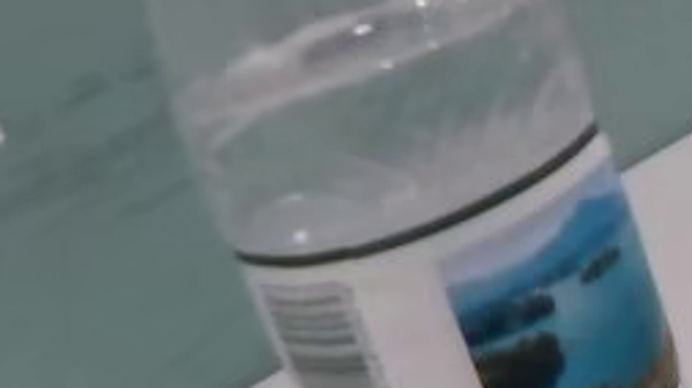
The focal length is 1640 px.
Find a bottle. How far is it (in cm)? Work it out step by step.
Location: (384, 113)
Endpoints: (268, 326), (621, 194)
Size in pixels = √((621 - 268)² + (326 - 194)²) = 377 px
Physical size ≈ 6.0 cm
Depth = focal length · physical size / size in pixels = 1640 · 6.0 / 377 = 26.1 cm
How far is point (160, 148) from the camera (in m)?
0.566
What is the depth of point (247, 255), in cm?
27.3
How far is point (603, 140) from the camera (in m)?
0.264
